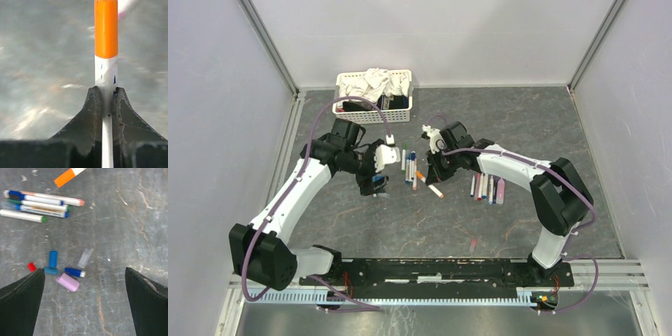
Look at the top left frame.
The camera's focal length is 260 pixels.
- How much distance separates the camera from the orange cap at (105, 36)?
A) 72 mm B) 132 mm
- B) 132 mm
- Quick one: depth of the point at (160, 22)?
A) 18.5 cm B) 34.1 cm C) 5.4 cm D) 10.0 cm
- A) 18.5 cm
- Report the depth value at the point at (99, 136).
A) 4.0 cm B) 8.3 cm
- B) 8.3 cm
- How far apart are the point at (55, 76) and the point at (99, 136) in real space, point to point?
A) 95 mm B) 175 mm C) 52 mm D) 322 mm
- B) 175 mm
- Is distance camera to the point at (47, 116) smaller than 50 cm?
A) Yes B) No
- A) Yes
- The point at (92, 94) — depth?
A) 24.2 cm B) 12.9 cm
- B) 12.9 cm
